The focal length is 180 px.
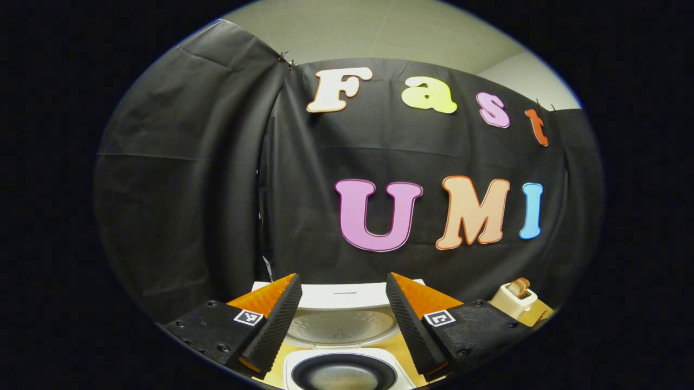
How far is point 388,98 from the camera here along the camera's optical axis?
1.876 ft

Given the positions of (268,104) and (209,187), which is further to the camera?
(268,104)

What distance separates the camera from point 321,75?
0.638m

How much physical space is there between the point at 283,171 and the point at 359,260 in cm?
46.1

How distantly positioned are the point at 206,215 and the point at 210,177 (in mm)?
121

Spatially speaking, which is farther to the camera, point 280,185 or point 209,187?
point 280,185

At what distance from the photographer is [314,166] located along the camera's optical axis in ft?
2.035

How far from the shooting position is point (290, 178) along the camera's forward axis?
1.982 feet

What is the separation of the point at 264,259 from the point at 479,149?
3.157ft

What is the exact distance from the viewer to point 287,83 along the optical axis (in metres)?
0.641

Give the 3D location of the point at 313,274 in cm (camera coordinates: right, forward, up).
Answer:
(-12.7, 59.5, -32.3)

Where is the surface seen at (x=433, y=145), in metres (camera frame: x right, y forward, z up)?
(0.307, 0.534, 0.217)

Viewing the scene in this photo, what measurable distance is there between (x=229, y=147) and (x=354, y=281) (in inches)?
27.52

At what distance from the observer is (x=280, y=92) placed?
0.628 metres

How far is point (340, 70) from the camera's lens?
0.621 metres

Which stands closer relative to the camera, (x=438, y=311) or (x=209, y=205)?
(x=438, y=311)

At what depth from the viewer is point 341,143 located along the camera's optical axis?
614 millimetres
